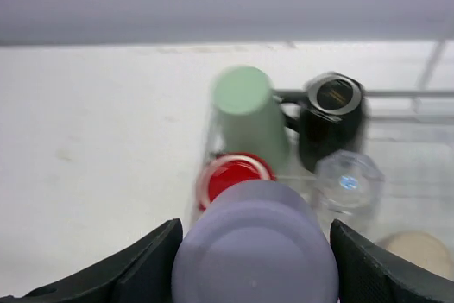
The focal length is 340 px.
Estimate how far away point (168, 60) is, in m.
0.598
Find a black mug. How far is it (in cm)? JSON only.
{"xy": [331, 122], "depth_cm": 33.0}
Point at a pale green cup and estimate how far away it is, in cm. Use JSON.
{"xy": [249, 117], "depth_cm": 33.2}
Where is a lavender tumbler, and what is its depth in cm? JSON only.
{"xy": [255, 286], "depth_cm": 11.8}
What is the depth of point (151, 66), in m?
0.598
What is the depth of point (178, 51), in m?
0.604
